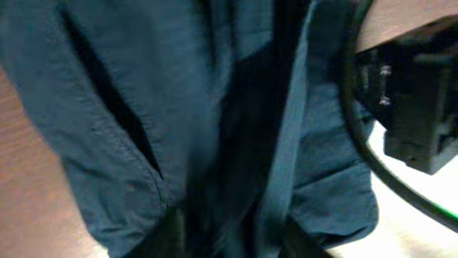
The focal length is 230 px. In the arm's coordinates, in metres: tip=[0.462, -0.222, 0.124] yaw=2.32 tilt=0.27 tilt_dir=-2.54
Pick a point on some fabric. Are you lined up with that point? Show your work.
Fabric: pixel (139, 74)
Going straight down, the gripper lands at: (224, 141)
Gap right in the picture ≈ -0.074 m
Gap up in the picture ≈ 0.060 m
Picture right, in the arm's axes = (cos(yaw), sin(yaw)) = (cos(2.32), sin(2.32)) = (-0.681, 0.732)
Picture up, in the arm's axes = (-sin(yaw), cos(yaw)) = (-0.732, -0.681)
Move = gap right × picture right + gap up × picture up = -0.074 × (-0.681, 0.732) + 0.060 × (-0.732, -0.681) = (0.006, -0.095) m
Goal = tip + move = (0.462, -0.222) + (0.006, -0.095) = (0.468, -0.317) m
Distance to move = √(0.006² + (-0.095)²) = 0.095 m
Lined up (within 0.02 m)? 0.095 ≥ 0.02, so no
